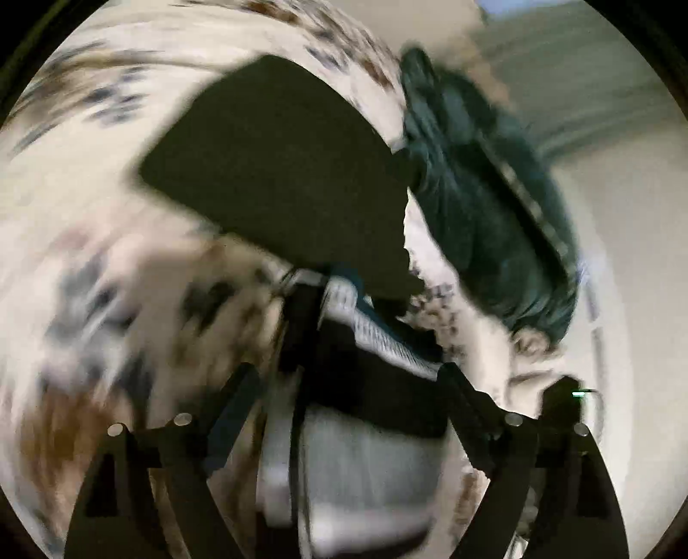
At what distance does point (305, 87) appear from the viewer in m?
0.240

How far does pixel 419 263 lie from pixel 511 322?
0.455m

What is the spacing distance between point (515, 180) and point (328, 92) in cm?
34.8

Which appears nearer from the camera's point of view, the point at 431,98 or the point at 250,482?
the point at 250,482

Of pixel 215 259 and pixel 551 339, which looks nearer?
pixel 215 259

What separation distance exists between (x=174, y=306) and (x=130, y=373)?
56 millimetres

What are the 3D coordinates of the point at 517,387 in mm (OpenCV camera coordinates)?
(475, 275, 591)

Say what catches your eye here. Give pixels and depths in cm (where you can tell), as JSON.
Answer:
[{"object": "folded dark garment", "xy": [275, 172], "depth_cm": 20.2}, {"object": "flowered bedspread", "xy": [86, 224]}, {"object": "striped garment", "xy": [378, 387]}]

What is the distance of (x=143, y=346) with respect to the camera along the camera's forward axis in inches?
5.04

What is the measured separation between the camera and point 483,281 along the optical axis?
17.16 inches

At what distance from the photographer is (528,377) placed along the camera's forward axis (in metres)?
0.601

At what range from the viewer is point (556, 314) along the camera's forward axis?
598 mm

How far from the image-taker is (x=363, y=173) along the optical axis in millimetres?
285

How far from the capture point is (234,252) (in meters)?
0.191

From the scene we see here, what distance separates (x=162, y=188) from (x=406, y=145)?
16.02 inches

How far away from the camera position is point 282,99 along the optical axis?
0.214 m

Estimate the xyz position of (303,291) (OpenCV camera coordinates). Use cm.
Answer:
(-3.7, 0.2, 22.1)

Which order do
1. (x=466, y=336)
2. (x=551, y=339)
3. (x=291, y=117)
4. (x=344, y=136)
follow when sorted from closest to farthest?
(x=291, y=117) → (x=344, y=136) → (x=466, y=336) → (x=551, y=339)
